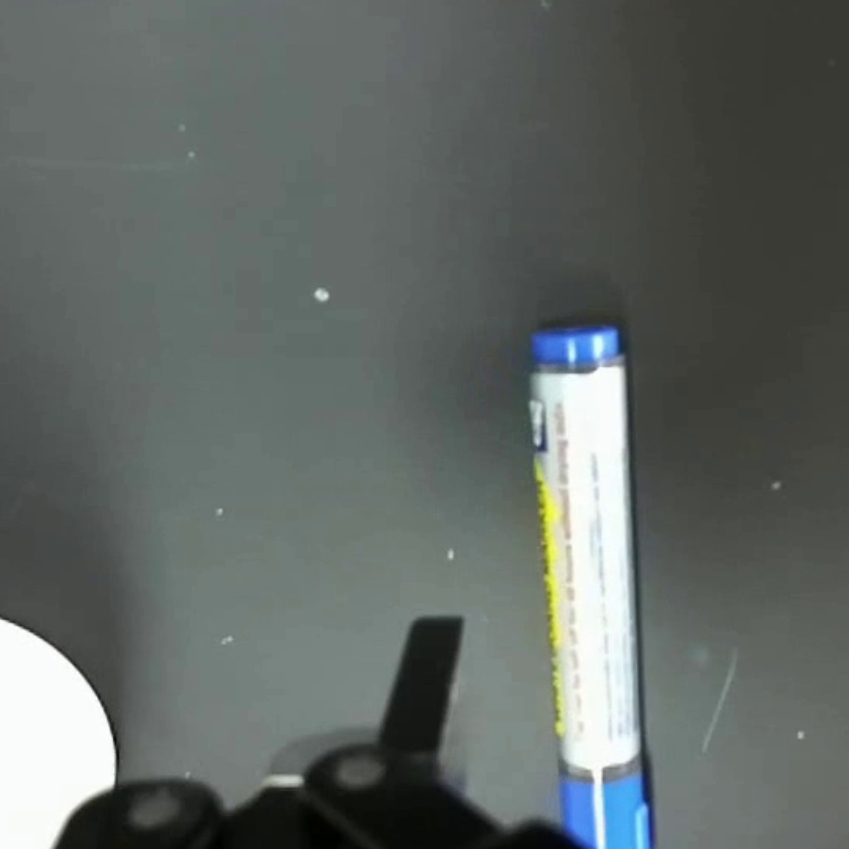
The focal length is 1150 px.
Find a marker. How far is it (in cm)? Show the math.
Position in the image: (592, 567)
Endpoints: (548, 609), (639, 604)
Span in pixels = √((639 - 548)² + (609 - 604)²) = 91 px
True span ≈ 1.9 cm
Depth = focal length × true span / span in pixels = 1150 × 1.9 / 91 = 24.0 cm
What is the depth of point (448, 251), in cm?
22.9
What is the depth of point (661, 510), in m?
0.242
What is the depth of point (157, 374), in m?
0.239
